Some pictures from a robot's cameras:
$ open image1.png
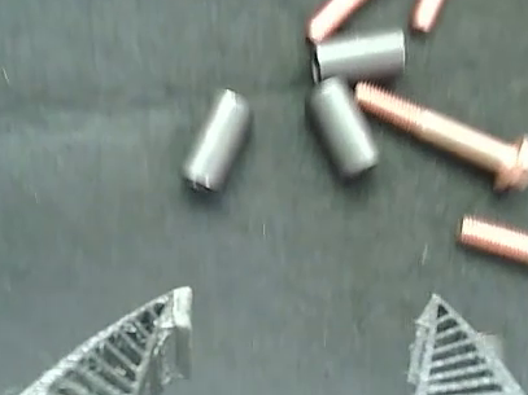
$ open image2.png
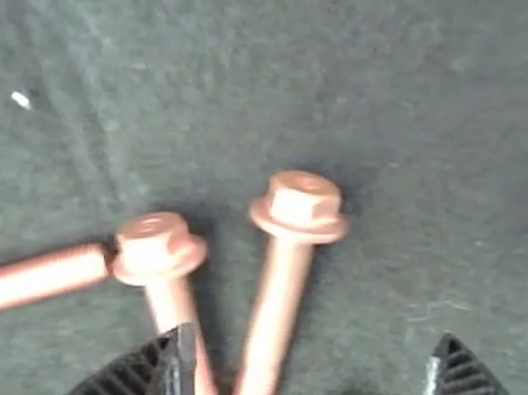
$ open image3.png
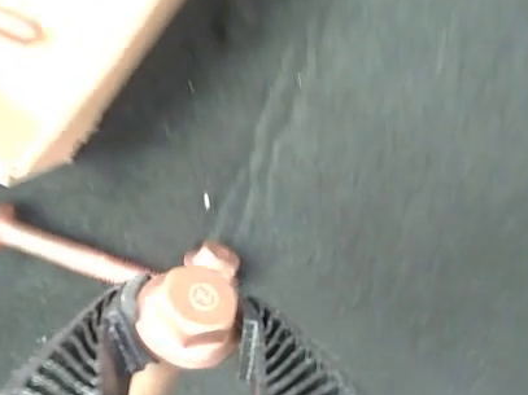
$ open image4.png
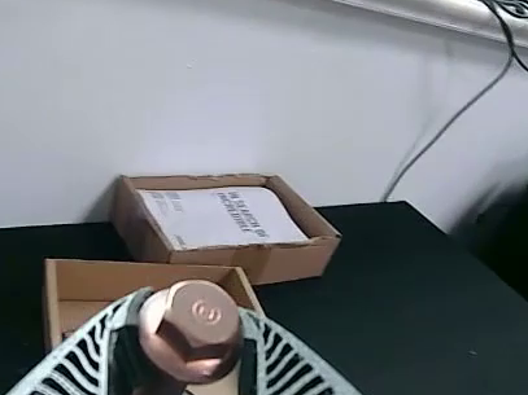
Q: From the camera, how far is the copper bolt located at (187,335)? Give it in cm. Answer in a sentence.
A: It's roughly 11.1 cm from the lens.
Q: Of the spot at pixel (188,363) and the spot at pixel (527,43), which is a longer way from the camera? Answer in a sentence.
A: The spot at pixel (527,43) is more distant.
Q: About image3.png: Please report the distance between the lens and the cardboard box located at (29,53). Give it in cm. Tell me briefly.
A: About 20.2 cm.
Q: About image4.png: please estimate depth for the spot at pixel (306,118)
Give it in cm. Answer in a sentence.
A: The depth is 65.2 cm.
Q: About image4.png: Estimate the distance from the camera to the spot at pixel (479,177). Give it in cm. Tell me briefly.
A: Close to 89.9 cm.
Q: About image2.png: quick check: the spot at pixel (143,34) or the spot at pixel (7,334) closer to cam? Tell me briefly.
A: The spot at pixel (143,34), it seems.
